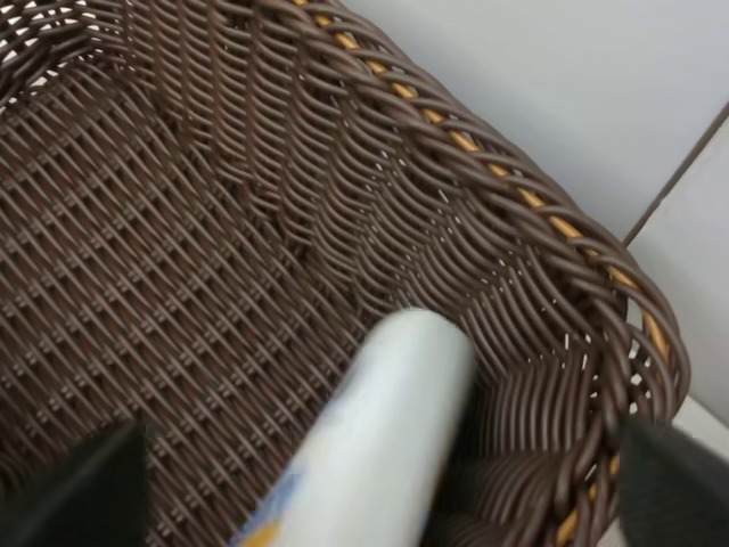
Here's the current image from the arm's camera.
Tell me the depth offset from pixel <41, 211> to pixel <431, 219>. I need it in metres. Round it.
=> -0.07 m, approximately.
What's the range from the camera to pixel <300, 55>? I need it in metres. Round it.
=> Maybe 0.21 m.
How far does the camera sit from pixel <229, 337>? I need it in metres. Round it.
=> Roughly 0.25 m from the viewpoint.
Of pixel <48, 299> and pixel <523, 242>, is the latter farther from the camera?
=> no
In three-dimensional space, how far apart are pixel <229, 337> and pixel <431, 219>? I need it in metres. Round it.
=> Around 0.09 m.
